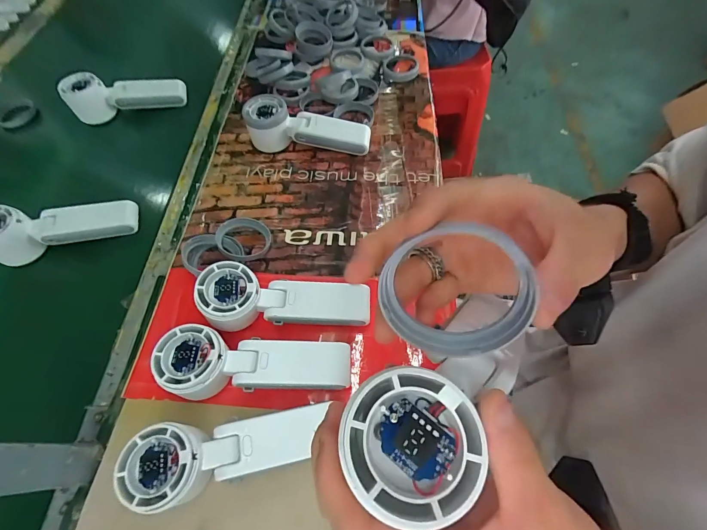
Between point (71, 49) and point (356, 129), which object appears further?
point (71, 49)

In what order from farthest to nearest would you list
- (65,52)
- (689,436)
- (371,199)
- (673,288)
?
(65,52), (371,199), (673,288), (689,436)

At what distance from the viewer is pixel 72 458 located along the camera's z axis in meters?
0.274

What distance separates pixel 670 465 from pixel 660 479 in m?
0.011

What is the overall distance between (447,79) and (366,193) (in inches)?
25.87

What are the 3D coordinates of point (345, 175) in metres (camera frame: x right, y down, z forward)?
(-0.011, -0.120, 0.453)

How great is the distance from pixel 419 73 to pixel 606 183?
1.229 meters

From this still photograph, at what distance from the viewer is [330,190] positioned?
0.444m

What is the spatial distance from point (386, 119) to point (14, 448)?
51.8cm

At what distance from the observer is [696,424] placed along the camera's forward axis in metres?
0.202

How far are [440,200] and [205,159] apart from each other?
444mm

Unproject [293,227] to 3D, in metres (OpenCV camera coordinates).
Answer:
(-0.074, -0.046, 0.415)

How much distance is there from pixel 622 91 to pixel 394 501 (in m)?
2.072

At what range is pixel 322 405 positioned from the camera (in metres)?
0.293

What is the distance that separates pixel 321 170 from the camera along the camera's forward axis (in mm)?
460

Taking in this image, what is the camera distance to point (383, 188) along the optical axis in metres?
0.440

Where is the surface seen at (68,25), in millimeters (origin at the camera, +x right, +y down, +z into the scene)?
(-1107, -930, 1320)

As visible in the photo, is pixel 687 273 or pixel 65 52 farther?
pixel 65 52

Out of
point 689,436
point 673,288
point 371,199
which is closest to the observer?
point 689,436

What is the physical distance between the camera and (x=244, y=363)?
30.4 centimetres

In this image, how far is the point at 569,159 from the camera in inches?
56.19

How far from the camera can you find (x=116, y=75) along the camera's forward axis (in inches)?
58.08

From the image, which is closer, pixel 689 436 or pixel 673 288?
pixel 689 436
